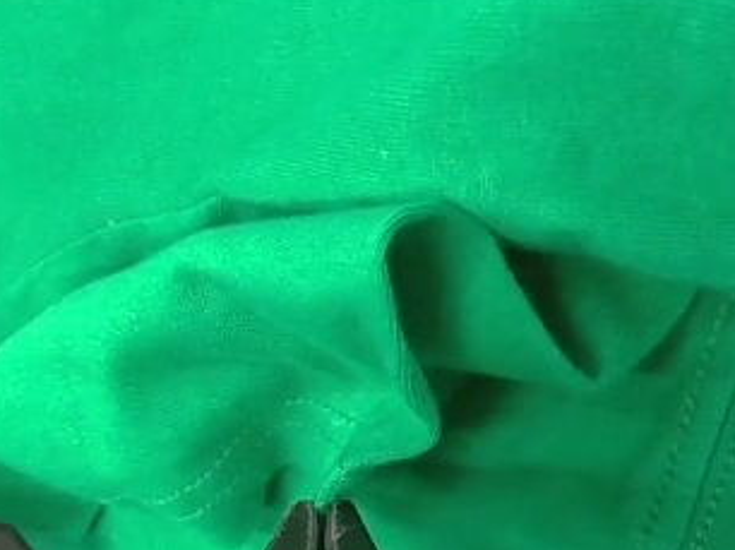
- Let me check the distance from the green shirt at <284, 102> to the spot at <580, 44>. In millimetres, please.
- Approx. 75 millimetres
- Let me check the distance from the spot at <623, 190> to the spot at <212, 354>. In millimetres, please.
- Approx. 75 millimetres
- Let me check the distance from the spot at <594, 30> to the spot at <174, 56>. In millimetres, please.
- Approx. 104 millimetres
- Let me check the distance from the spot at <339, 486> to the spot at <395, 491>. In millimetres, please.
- Approx. 10 millimetres
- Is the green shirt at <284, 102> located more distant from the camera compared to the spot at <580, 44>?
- Yes
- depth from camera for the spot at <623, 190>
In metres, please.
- Approx. 0.116 metres
